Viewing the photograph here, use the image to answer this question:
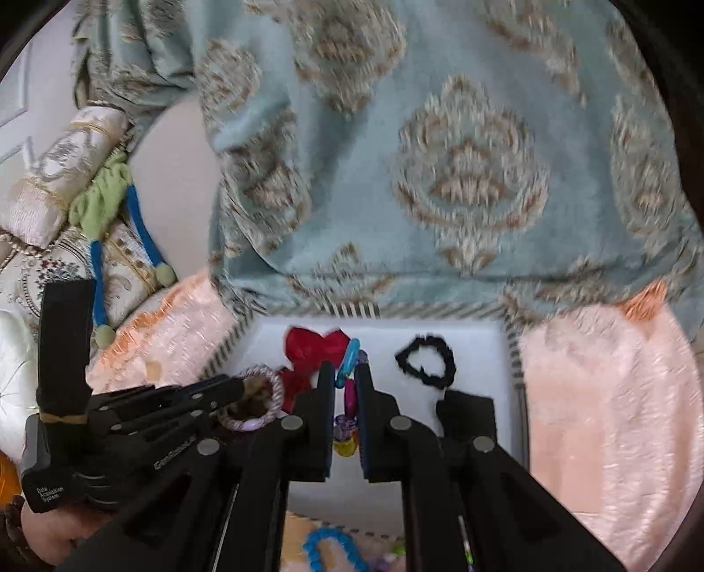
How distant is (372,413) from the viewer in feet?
0.284

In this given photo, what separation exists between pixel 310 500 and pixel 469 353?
21.3cm

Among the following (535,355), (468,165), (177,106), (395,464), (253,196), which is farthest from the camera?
(177,106)

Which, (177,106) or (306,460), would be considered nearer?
(306,460)

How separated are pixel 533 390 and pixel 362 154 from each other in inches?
13.87

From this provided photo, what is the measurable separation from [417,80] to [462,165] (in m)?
0.131

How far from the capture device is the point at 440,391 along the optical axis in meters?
0.237

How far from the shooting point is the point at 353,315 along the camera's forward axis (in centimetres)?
32.9

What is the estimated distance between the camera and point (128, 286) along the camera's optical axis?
0.628 m

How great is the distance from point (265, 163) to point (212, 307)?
0.282 metres

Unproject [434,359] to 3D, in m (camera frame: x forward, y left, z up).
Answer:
(0.268, -0.097, -0.062)

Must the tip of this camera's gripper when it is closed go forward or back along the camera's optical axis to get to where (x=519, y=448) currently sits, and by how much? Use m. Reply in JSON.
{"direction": "forward", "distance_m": 0.028}

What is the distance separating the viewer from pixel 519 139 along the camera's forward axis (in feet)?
0.756

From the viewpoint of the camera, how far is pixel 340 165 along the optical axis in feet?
1.147

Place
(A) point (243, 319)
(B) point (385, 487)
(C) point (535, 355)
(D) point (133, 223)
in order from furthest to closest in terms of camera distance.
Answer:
(D) point (133, 223)
(A) point (243, 319)
(C) point (535, 355)
(B) point (385, 487)

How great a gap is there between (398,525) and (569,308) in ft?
0.942

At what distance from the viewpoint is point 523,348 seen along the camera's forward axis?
248 mm

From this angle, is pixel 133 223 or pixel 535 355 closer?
pixel 535 355

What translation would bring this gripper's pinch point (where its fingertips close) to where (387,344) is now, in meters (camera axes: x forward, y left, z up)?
(0.172, -0.051, -0.013)

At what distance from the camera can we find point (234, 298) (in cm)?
46.1

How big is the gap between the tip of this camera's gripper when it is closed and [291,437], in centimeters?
6.0

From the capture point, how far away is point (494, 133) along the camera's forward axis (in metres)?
0.242

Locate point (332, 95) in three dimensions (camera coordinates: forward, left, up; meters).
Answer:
(0.297, 0.013, 0.286)

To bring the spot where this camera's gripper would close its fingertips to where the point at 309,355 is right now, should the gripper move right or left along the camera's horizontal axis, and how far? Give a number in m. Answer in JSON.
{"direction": "left", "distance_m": 0.036}

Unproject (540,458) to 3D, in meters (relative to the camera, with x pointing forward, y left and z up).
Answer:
(0.152, -0.168, -0.134)

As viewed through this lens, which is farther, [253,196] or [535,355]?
[253,196]
